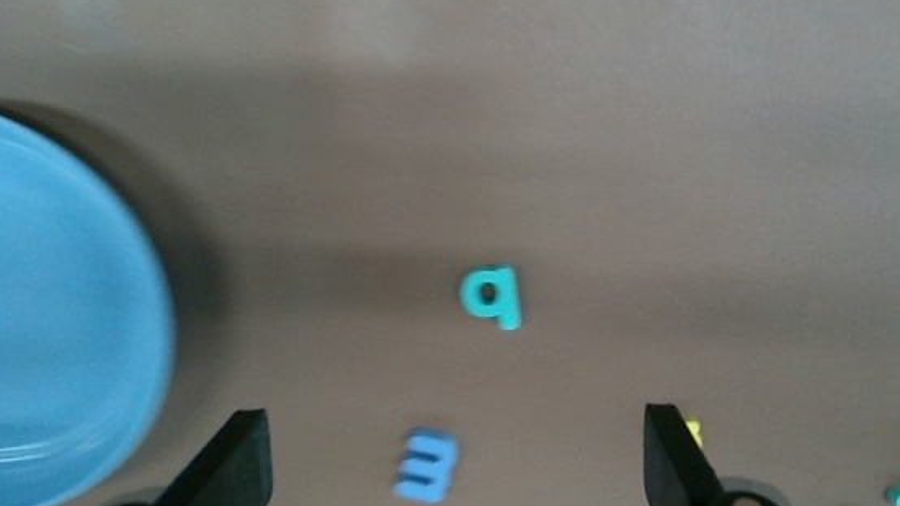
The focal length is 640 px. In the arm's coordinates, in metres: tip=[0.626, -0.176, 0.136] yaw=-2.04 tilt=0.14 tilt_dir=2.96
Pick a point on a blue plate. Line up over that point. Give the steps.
Blue plate: pixel (54, 338)
Spot straight below the gripper: (466, 246)
Gap right in the image ≈ -0.196 m
Gap up in the image ≈ -0.038 m
Image right, in the arm's axes = (cos(yaw), sin(yaw)) = (cos(-2.04), sin(-2.04)) = (-0.452, -0.892)
Image up, in the arm's axes = (-sin(yaw), cos(yaw)) = (0.892, -0.452)
Move = gap right × image right + gap up × image up = -0.196 × (-0.452, -0.892) + (-0.038) × (0.892, -0.452) = (0.055, 0.192) m
New position = tip + move = (0.626, -0.176) + (0.055, 0.192) = (0.681, 0.016) m
Length of the move = √(0.055² + 0.192²) = 0.200 m
Lined up before moving (within 0.02 m)? 0.200 ≥ 0.02, so no
